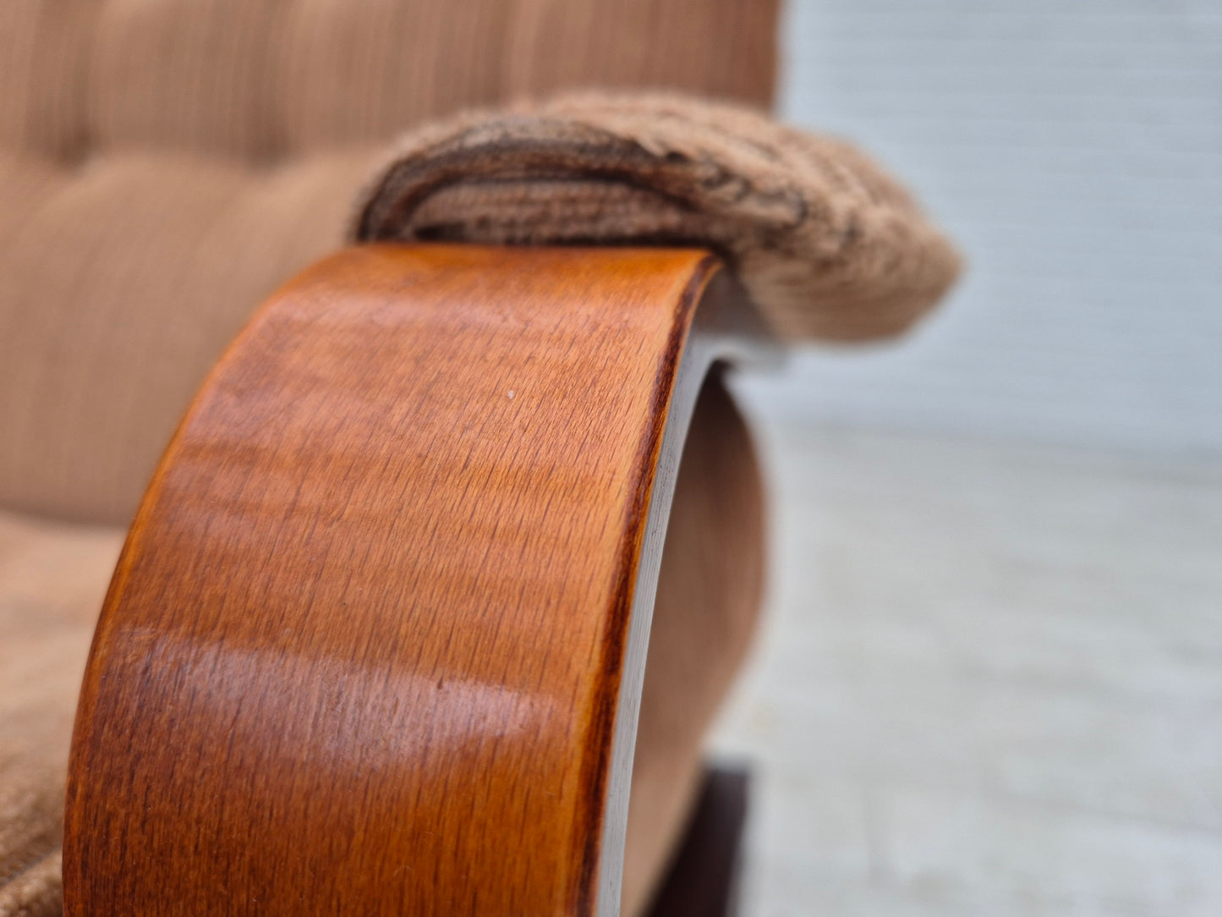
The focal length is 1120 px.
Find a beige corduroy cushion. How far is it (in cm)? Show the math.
Position in the image: (681, 195)
Edges: (402, 147), (955, 255)
Size in the image = √((955 − 402)² + (255 − 147)²) = 563 px
Actual size ≈ 10.0 cm
Distance from the camera = focal length × actual size ÷ size in the image = 1120 × 10.0 ÷ 563 = 19.9 cm
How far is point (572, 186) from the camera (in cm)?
19.6
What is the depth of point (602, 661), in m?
0.139
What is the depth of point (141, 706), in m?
0.149
